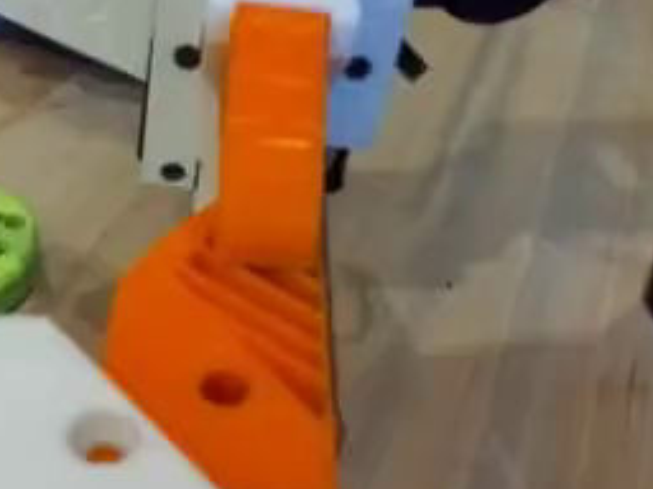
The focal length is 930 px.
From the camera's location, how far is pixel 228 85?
0.177m

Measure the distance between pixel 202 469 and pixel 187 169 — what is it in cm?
14.6

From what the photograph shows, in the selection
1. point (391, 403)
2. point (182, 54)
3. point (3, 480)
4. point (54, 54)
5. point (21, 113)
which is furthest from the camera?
point (54, 54)

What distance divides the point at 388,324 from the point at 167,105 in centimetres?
18.6

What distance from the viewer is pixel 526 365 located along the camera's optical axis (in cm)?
40.6

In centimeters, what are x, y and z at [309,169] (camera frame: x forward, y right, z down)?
(17.4, -0.3, -1.4)

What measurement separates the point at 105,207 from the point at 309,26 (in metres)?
0.287

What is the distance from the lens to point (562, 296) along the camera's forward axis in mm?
445

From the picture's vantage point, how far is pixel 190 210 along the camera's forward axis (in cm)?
45.9

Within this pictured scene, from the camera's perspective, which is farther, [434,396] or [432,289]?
[432,289]

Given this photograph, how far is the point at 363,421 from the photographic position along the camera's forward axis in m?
0.370

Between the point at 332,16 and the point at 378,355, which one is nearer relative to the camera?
the point at 332,16

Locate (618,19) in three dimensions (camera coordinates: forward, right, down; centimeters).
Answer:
(69.6, 20.9, -16.4)

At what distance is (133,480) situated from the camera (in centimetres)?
12.7

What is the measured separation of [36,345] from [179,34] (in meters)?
0.127

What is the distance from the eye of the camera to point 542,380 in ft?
1.314

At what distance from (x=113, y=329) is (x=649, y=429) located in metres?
0.290

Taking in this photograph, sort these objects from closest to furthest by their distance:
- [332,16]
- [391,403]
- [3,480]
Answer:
[3,480]
[332,16]
[391,403]

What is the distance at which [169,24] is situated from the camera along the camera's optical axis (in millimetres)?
246

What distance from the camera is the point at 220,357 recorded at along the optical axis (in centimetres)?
15.3

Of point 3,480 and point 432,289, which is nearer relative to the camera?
point 3,480

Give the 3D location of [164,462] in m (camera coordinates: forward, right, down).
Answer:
(0.136, -0.024, 0.032)

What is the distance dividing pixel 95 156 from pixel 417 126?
188 millimetres
